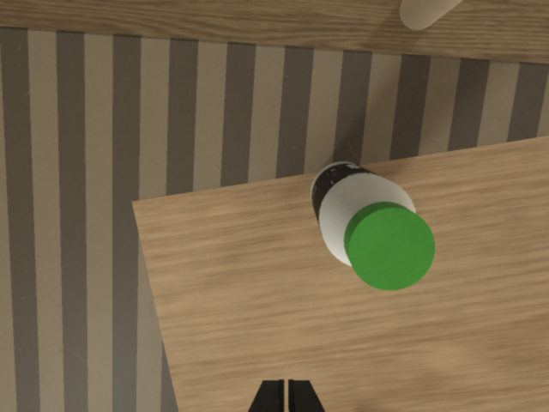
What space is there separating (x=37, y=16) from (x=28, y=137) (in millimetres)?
939

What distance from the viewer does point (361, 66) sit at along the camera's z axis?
0.861 ft

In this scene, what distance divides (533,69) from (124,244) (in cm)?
29.5

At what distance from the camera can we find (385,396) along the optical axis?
30.2cm

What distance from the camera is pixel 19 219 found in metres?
0.289

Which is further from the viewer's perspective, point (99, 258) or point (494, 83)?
point (99, 258)

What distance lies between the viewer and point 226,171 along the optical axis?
27.7cm

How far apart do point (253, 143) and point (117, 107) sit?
0.094 meters

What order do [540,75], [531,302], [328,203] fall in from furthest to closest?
[531,302], [540,75], [328,203]

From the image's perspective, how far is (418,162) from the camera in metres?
0.271

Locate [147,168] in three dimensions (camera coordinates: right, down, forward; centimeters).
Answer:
(-8.6, -2.5, 27.9)

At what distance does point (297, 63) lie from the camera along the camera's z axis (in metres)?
0.263

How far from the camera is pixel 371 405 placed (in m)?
0.304

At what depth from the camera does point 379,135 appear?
0.884 feet

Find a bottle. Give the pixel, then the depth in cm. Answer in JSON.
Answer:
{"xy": [375, 230], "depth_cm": 14.2}

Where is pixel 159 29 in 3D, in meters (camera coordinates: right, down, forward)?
(-0.281, -0.433, 1.002)

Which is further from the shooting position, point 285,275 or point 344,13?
point 344,13

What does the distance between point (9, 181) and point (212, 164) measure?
0.143 m
